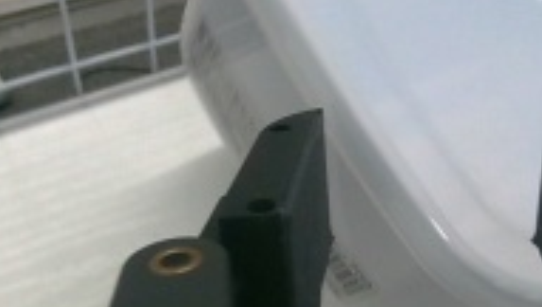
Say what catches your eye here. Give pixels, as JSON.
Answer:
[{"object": "container", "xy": [475, 9]}]

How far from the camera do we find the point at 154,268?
0.08 m

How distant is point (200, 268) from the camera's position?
0.08m

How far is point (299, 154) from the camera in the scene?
9.8 cm

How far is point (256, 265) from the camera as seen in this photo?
83 mm

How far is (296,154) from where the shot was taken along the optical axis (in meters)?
0.10
